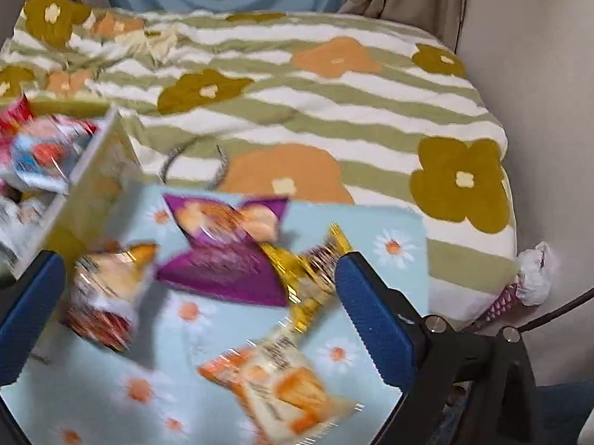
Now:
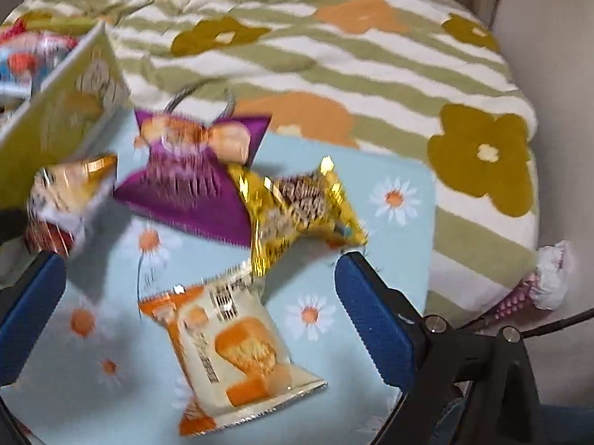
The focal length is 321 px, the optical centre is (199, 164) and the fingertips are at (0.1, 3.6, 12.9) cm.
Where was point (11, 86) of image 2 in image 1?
[39, 178]
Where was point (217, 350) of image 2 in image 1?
[278, 396]
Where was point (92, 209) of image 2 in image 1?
[139, 293]
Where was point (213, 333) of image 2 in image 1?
[273, 384]
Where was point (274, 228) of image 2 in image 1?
[306, 293]
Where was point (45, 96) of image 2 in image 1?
[78, 189]
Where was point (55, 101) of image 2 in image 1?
[86, 191]
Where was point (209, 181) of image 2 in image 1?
[247, 261]
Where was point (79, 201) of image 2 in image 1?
[128, 288]
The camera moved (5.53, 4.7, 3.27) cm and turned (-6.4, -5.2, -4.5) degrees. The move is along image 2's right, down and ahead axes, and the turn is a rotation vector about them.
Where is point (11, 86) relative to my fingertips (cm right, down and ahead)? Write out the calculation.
Match in image 1: (39, 178)
Lens distortion: too large to triangulate
Estimated depth ≈ 27.2 cm
Right of the camera ≈ -18.7 cm
Down from the camera ≈ -7.8 cm
From the fingertips = (right, down, depth) - fingertips = (-18.7, -7.8, 27.2) - (0.1, 3.6, 12.9) = (-18.8, -11.4, 14.3) cm
Between the fingers? no
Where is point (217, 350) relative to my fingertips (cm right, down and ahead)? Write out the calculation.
Match in image 1: (278, 396)
Lens distortion: too large to triangulate
Estimated depth ≈ 17.7 cm
Right of the camera ≈ 1.2 cm
Down from the camera ≈ 11.7 cm
From the fingertips = (right, down, depth) - fingertips = (1.2, 11.7, 17.7) - (0.1, 3.6, 12.9) = (1.1, 8.1, 4.8) cm
Between the fingers? no
